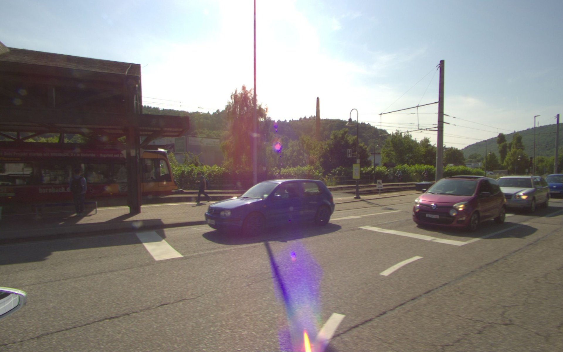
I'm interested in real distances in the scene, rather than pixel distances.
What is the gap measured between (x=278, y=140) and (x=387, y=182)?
2119 centimetres

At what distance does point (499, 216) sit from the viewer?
907 cm

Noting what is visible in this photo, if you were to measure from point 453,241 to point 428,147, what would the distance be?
218 ft

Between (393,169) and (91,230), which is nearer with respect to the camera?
(91,230)

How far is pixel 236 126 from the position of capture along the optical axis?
35.9m

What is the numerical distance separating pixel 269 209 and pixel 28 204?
14220 mm

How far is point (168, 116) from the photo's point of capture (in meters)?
10.3

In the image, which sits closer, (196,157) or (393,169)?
(393,169)

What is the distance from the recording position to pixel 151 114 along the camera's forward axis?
10.1m

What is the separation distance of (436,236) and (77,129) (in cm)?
1282

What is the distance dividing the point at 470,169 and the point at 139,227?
6014 cm

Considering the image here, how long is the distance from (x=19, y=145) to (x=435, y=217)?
72.2ft

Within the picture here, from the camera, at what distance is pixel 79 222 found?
9324mm

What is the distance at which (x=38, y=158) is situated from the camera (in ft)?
53.5

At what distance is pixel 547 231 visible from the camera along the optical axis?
7976 millimetres

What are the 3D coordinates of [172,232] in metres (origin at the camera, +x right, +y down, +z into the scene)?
(-3.08, 1.39, 8.09)

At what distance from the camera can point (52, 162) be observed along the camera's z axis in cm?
1646

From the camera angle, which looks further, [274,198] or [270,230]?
[270,230]

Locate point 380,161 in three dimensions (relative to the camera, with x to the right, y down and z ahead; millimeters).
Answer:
(22088, -4279, 64587)

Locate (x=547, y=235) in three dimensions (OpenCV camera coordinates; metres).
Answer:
(6.95, 1.35, 7.55)

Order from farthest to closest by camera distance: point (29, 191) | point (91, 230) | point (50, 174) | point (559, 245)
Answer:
1. point (50, 174)
2. point (29, 191)
3. point (91, 230)
4. point (559, 245)

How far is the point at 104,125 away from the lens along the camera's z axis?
375 inches

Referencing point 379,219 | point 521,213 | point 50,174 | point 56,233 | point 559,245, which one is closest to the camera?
point 559,245
